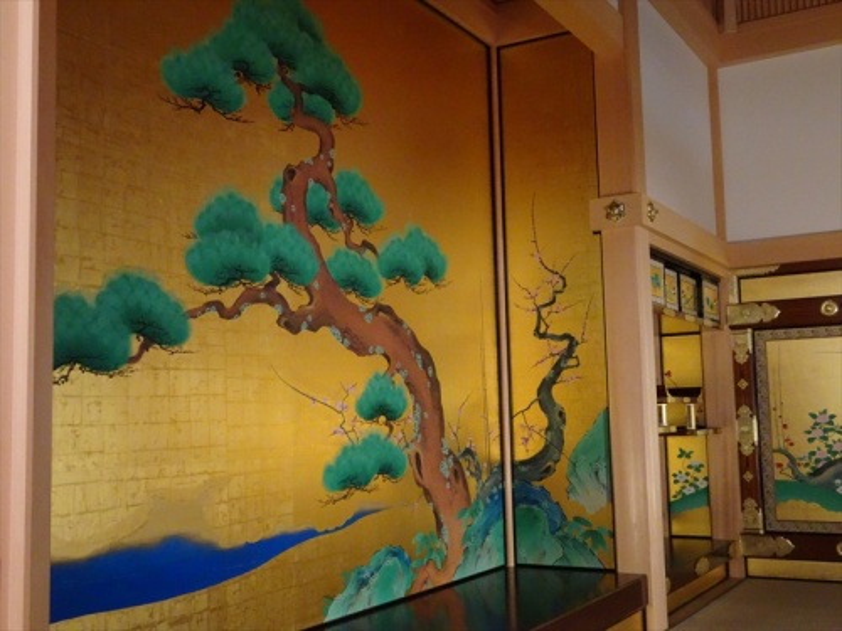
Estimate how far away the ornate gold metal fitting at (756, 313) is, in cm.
685.9
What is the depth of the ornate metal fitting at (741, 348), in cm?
671.0
